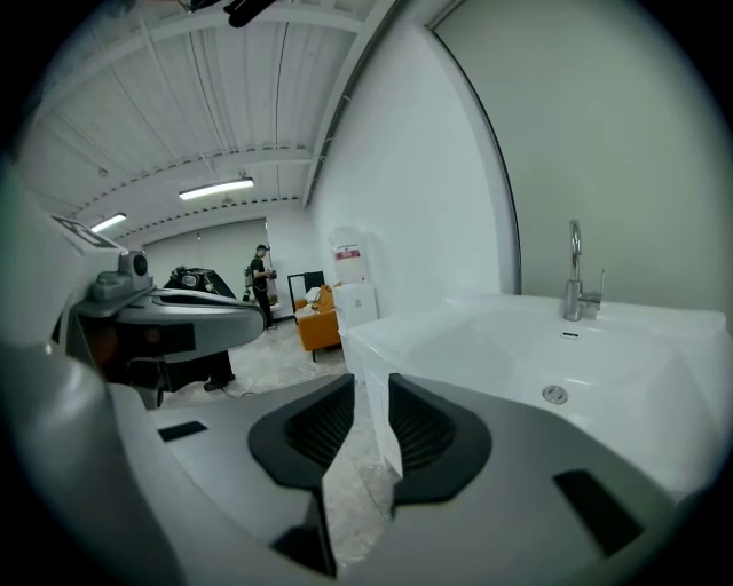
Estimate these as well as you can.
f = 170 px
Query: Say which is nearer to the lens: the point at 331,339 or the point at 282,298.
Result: The point at 331,339.
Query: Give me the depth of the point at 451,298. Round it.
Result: 0.8 meters.
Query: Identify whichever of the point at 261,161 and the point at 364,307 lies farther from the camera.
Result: The point at 261,161.
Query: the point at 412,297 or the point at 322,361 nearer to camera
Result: The point at 412,297.
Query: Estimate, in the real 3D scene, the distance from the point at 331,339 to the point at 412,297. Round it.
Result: 1.3 meters.
